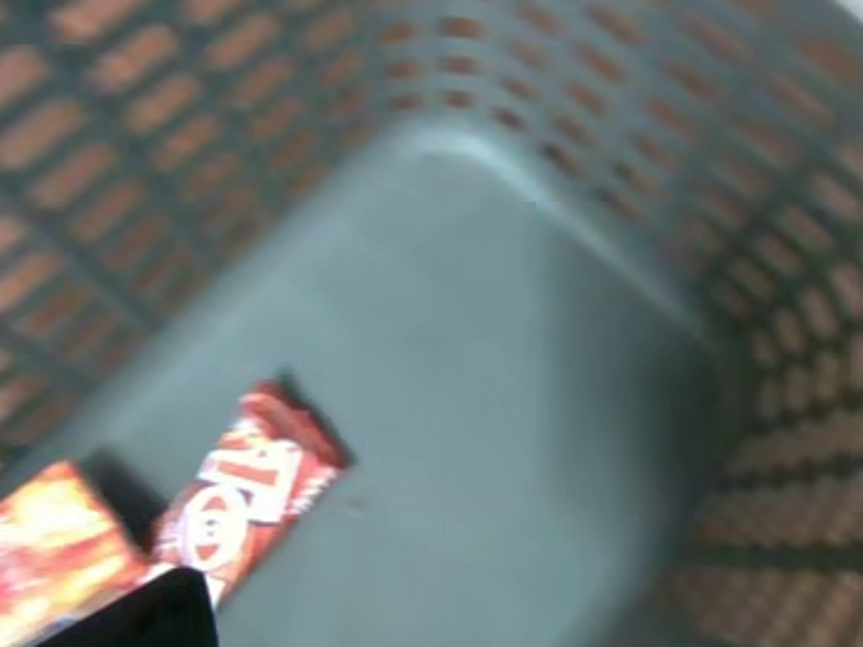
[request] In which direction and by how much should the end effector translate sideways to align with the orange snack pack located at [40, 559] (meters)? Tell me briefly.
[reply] I'd say 0.161m to the left.
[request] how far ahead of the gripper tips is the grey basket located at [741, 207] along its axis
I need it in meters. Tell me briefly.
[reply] About 0.236m, forward only.
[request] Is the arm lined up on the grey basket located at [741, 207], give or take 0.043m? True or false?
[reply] False
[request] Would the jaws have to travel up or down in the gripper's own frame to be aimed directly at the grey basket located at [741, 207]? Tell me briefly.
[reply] The gripper should go down.
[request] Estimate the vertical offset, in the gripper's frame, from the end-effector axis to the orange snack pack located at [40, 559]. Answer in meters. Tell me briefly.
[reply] The gripper should go 0.107m down.
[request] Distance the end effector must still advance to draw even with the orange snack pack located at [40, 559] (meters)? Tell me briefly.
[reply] 0.126m in the pointing direction.
